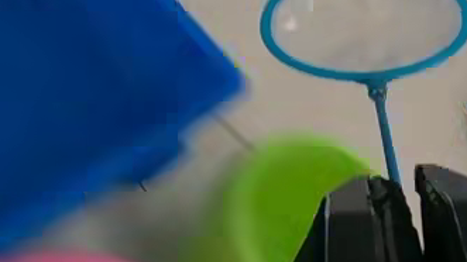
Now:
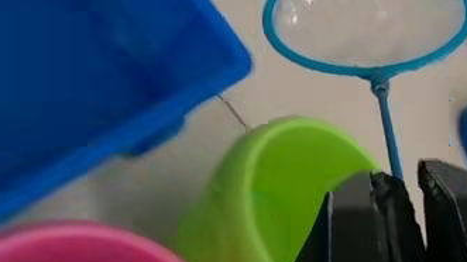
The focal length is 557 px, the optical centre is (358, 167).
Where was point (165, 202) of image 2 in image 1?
[167, 227]
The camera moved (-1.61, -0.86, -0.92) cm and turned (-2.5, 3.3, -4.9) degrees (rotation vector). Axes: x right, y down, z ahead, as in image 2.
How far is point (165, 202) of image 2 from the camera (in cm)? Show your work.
Same point in image 1: (167, 227)
Lens distortion: small
Without the rotation = (167, 227) rotated by (2.5, -3.3, 4.9) degrees = (128, 185)
Parallax in x = 128 - 165 = -37 px
Pixels from centre = 128 - 358 = -230 px
Depth = (focal length × move right - pixels from centre × move ahead) / parallax = (557 × (-1.61) - (-230) × (-0.92)) / (-37) = (-896.77 - 211.6) / (-37) = -1108.37 / (-37) = 30.0 cm
